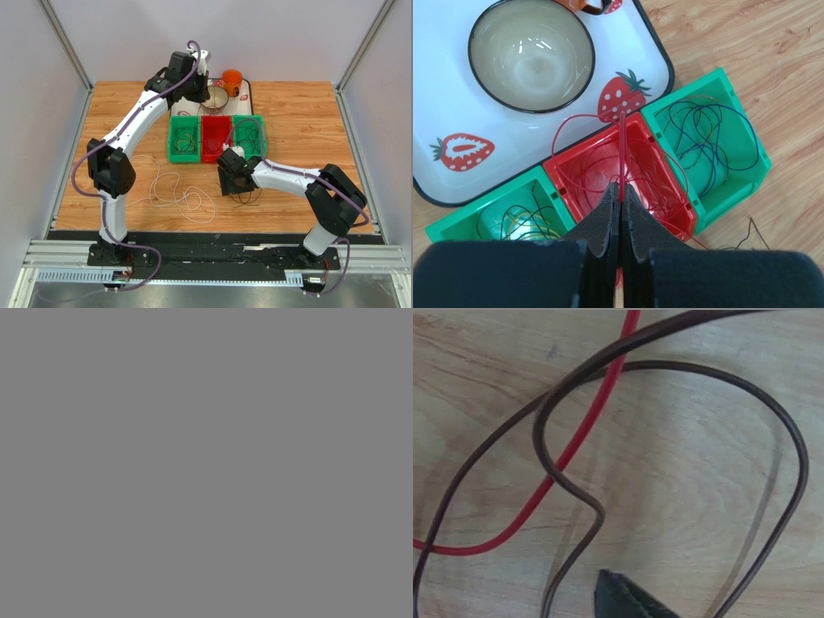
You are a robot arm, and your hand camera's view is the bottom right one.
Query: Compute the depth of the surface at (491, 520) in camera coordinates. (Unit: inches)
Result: 5.7 inches
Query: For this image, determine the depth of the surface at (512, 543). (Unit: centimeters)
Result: 14.9 centimeters
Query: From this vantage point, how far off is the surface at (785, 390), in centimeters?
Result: 14.5 centimeters
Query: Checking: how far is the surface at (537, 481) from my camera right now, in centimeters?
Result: 14.4 centimeters
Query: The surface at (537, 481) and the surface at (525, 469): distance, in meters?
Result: 0.004 meters
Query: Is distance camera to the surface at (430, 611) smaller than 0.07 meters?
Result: No
